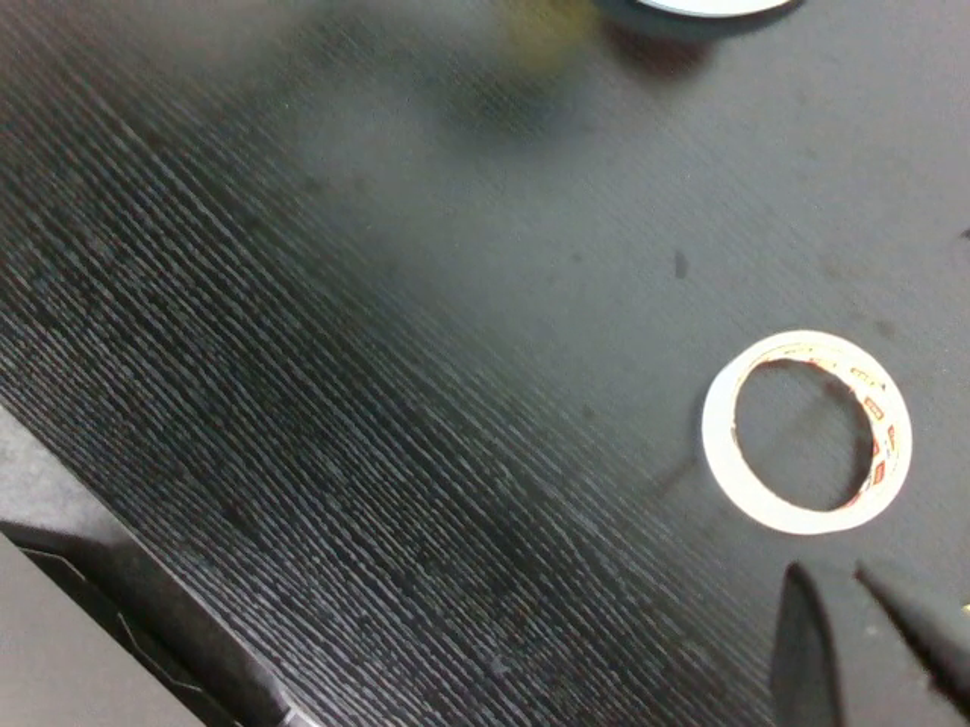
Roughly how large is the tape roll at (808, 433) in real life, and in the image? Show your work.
True size ≈ 9.4 cm
Edges: (702, 432), (911, 432)
Size in the image = 911 − 702 = 209 px
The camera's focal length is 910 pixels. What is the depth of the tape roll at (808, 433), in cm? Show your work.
Distance from the camera = focal length × true size ÷ size in the image = 910 × 9.4 ÷ 209 = 40.9 cm
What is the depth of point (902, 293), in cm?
45.5
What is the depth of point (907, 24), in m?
0.499
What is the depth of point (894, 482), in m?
0.409
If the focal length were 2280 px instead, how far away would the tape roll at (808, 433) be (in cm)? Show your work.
Distance from the camera = focal length × true size ÷ size in the image = 2280 × 9.4 ÷ 209 = 102.5 cm
